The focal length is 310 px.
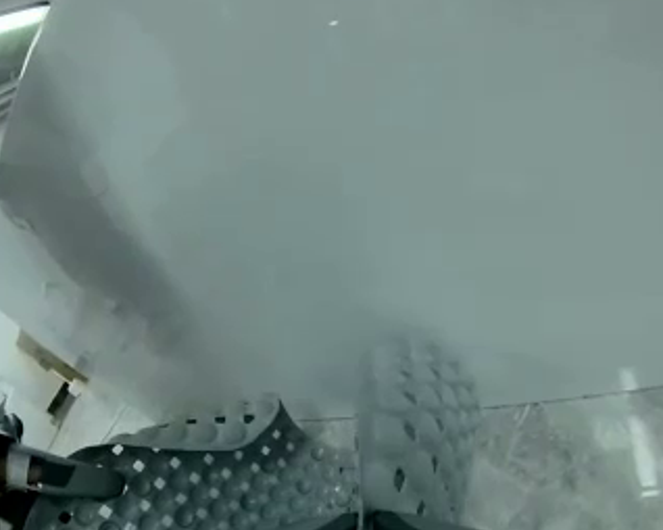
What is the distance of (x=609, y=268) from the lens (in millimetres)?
200

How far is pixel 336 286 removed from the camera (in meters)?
0.303

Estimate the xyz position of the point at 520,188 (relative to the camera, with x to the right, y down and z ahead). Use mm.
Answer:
(127, -59, 202)

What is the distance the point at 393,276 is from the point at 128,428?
126.4 centimetres

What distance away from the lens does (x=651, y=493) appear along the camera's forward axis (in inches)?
5.74

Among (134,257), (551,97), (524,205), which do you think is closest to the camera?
(551,97)

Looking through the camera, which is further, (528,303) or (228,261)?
(228,261)

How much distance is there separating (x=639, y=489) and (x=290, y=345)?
407 mm

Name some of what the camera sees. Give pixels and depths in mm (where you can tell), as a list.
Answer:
- tub (480, 107): 185 mm
- mat (190, 470)

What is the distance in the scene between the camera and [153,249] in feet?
1.131

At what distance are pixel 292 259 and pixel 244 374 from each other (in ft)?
0.781

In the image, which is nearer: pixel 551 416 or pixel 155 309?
pixel 551 416

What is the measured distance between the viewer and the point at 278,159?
248 mm

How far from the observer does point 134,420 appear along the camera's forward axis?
102.0 centimetres

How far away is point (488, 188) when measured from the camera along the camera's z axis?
210 millimetres

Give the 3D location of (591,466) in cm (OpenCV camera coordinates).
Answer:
(25.5, 18.0, 20.1)

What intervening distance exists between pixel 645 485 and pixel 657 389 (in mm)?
115

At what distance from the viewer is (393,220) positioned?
0.248m
